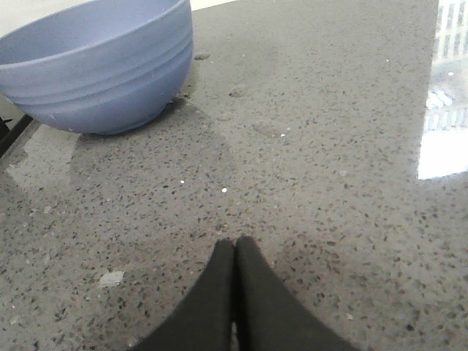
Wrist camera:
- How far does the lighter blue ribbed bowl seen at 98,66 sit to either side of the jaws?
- Close to 76 millimetres to the left.
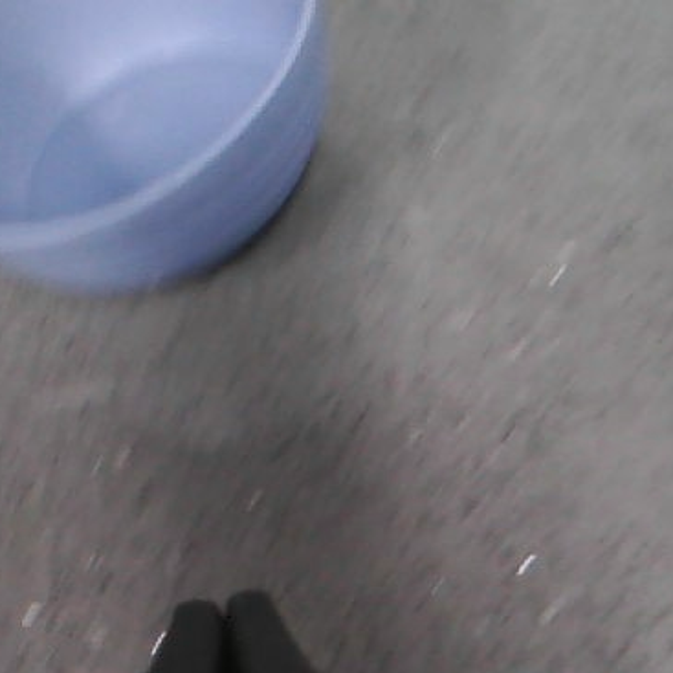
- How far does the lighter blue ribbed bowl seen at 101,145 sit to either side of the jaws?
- Close to 46 millimetres to the left.
